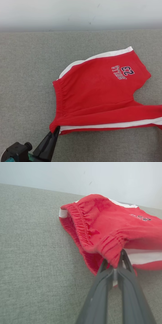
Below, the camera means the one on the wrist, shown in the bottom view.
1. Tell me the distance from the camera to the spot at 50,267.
17.5 cm.
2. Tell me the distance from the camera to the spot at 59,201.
32.5 cm.
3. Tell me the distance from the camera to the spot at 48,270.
17.2 cm.
